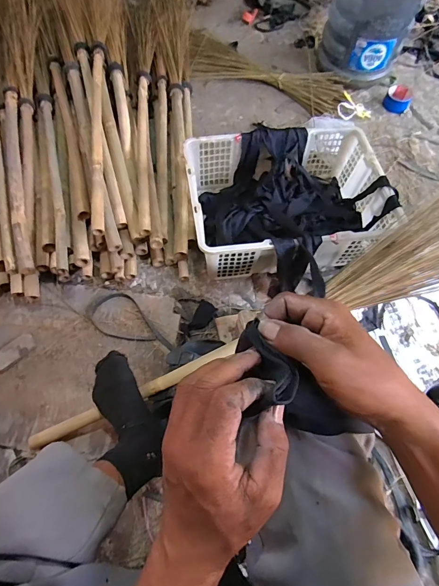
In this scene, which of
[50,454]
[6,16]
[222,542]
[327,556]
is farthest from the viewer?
[6,16]

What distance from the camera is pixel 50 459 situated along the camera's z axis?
1.472 ft

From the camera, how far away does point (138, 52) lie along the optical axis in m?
1.143

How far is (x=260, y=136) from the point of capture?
0.873 m

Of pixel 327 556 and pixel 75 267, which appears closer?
pixel 327 556

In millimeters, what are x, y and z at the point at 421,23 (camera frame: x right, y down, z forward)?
(740, -987, 1282)

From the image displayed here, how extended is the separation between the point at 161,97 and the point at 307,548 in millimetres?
1152

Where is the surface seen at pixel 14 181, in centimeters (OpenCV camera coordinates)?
(-50.7, -27.7, 86.3)

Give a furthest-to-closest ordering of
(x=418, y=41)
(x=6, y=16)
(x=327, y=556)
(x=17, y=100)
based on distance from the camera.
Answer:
(x=418, y=41) → (x=6, y=16) → (x=17, y=100) → (x=327, y=556)

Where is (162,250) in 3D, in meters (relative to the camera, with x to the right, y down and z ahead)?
(-0.142, -0.106, 0.871)

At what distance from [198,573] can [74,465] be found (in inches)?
11.38

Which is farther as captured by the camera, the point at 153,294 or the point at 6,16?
the point at 6,16

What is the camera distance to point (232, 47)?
4.033 ft

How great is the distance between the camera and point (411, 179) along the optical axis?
3.356ft

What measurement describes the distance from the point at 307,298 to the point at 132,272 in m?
0.639

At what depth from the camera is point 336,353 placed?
0.254m

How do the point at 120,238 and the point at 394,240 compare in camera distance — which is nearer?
the point at 394,240

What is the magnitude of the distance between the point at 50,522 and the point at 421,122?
1365 millimetres

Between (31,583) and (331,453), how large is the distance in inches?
11.74

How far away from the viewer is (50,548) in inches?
14.44

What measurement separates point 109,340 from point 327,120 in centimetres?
91.0

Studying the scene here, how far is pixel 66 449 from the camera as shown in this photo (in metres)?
0.481

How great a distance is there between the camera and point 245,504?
238 millimetres
